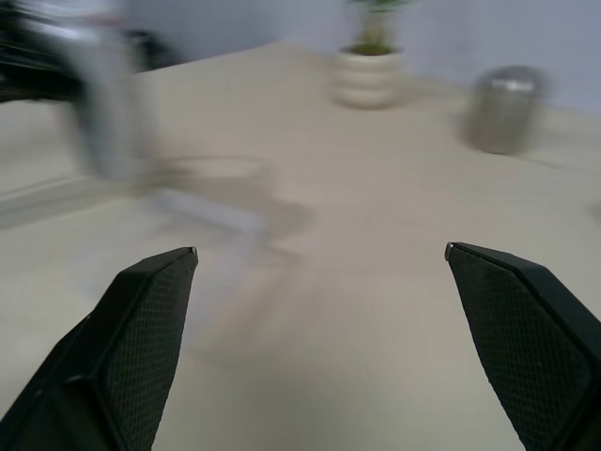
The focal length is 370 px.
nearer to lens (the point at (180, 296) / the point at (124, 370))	the point at (124, 370)
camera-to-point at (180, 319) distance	3.6 inches
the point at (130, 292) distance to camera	2.7 inches
